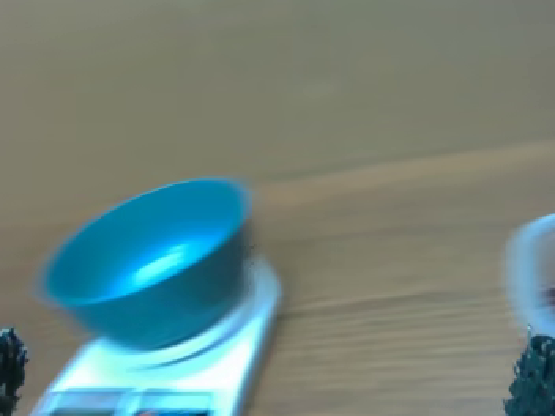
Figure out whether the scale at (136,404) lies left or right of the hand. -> left
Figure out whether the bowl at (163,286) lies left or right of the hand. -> left
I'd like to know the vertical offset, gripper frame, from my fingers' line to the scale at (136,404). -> 8.6 inches down
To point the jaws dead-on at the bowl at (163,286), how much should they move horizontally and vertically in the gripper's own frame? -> 2.8 inches left, 5.2 inches down
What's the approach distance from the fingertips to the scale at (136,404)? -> about 7.1 inches
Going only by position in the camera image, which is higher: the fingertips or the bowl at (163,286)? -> the bowl at (163,286)
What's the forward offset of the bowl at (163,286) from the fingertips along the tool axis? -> about 7.7 inches
